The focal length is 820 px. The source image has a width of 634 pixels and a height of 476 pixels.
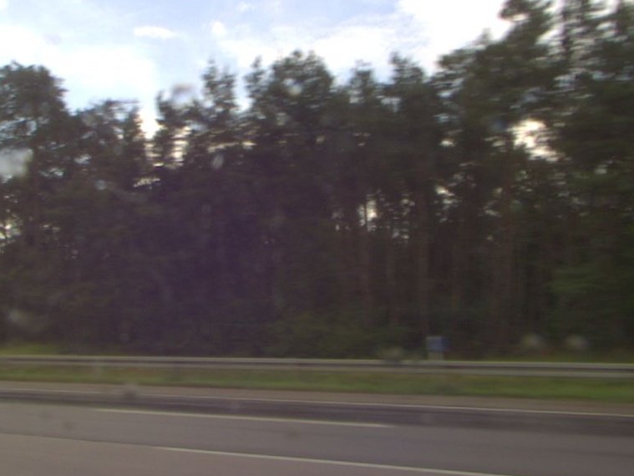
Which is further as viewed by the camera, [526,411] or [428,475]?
[526,411]

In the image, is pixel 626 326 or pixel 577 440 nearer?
pixel 577 440

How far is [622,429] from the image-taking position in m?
13.0

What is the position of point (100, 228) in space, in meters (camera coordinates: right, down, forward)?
(-10.26, -0.47, 37.99)

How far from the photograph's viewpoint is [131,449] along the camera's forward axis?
10374 mm

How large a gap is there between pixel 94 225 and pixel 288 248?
943 cm

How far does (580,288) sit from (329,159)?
13.5 m

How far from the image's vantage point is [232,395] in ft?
66.0

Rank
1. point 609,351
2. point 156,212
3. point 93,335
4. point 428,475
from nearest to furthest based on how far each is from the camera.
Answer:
point 428,475 → point 609,351 → point 156,212 → point 93,335

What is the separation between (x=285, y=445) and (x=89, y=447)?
8.57 feet

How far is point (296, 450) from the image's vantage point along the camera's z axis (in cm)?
1057

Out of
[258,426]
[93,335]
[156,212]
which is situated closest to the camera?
[258,426]

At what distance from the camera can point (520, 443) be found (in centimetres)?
1155

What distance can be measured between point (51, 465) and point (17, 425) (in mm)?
4490

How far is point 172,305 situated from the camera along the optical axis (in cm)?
3637

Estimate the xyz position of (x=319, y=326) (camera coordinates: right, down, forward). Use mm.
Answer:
(56, 3697, 35695)

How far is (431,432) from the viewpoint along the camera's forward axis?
40.7 feet

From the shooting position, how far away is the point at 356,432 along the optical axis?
12733 mm

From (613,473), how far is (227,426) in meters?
6.25

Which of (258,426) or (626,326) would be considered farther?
(626,326)

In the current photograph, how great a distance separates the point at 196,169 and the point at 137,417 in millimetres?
25714

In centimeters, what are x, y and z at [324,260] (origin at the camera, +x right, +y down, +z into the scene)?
(25, 97, 3648)

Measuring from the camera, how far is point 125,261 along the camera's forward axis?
1496 inches
